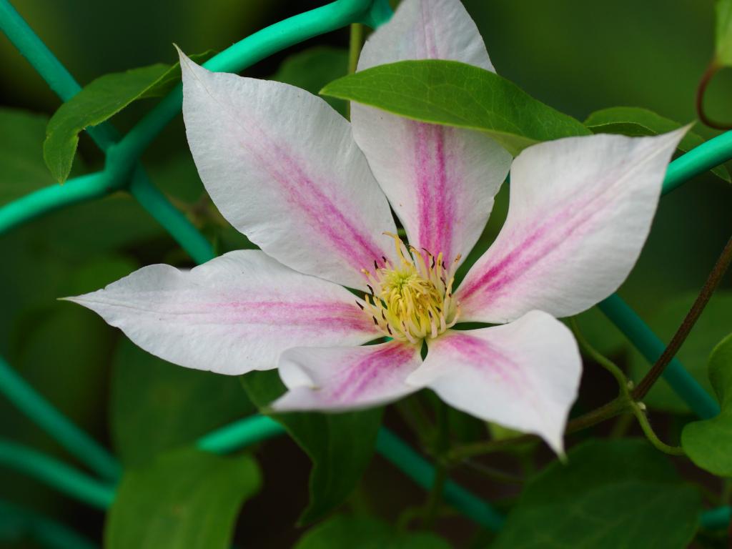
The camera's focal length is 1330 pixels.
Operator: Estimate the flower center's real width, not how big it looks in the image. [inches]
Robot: 0.8 inches
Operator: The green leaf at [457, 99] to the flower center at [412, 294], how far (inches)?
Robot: 1.8 inches
